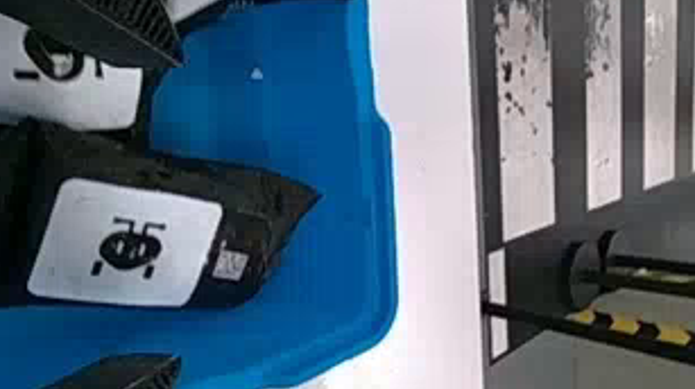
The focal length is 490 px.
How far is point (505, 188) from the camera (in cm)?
183.9
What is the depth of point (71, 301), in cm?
20.4
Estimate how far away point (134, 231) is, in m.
0.20
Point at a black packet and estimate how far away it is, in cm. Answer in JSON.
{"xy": [59, 258], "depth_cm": 19.3}
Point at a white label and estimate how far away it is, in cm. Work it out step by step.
Pixel: (127, 240)
Opposite edges: (45, 235), (204, 261)
Span in pixels = √((204 − 45)² + (261 − 235)²) = 161 px
Actual span ≈ 6.5 cm
Distance from the camera = focal length × actual span / span in pixels = 490 × 6.5 / 161 = 19.8 cm
